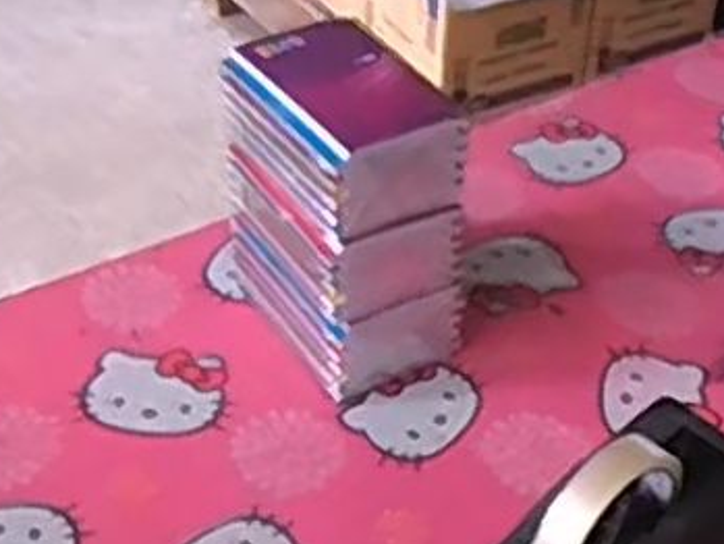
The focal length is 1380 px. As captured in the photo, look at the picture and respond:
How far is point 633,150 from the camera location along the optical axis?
1047 millimetres

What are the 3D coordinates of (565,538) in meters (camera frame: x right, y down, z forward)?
(0.092, 0.121, 0.626)

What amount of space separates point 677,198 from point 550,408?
0.25 metres

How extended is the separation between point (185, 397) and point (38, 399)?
8.6 cm

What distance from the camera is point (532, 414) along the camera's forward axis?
2.727ft

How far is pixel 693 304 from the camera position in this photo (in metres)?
0.91

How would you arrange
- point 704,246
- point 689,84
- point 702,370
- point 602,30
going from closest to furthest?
point 702,370 → point 704,246 → point 689,84 → point 602,30

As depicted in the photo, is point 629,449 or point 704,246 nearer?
point 629,449

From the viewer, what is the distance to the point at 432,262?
0.81 meters

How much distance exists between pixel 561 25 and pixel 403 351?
5.640ft

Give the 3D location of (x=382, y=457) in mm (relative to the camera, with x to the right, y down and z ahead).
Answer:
(12, 107, 807)

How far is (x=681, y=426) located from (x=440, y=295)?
0.638ft

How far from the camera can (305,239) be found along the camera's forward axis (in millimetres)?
782

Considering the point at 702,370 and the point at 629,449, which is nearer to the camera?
the point at 629,449

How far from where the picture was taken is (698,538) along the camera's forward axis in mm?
654

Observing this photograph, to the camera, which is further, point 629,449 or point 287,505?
point 287,505

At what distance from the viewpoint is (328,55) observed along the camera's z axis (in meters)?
0.84

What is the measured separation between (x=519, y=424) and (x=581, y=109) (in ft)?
1.16

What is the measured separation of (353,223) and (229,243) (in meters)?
0.20

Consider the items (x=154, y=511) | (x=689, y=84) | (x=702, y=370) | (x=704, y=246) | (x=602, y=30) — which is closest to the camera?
(x=154, y=511)

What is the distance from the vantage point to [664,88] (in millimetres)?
1115

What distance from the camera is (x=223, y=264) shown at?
937 mm

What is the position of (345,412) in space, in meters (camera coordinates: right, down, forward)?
(-0.009, 0.083, 0.830)
